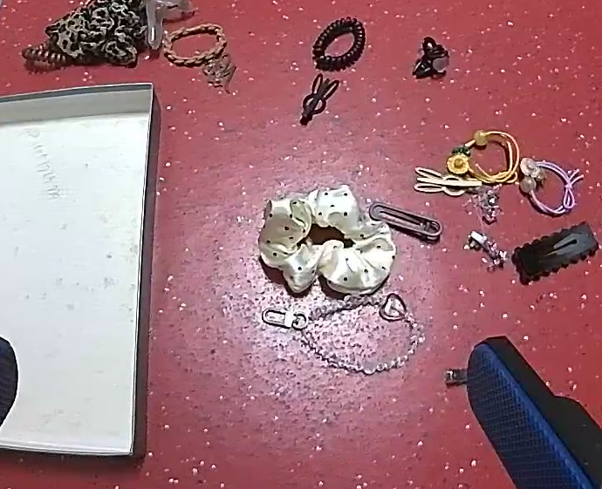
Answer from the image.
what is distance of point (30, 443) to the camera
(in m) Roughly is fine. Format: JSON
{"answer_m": 0.34}
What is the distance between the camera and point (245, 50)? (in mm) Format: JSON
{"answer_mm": 477}
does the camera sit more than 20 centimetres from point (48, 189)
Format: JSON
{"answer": true}
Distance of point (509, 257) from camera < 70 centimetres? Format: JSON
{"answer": true}
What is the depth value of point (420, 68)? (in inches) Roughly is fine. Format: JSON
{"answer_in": 18}
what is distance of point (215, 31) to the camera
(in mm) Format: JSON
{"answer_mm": 478}
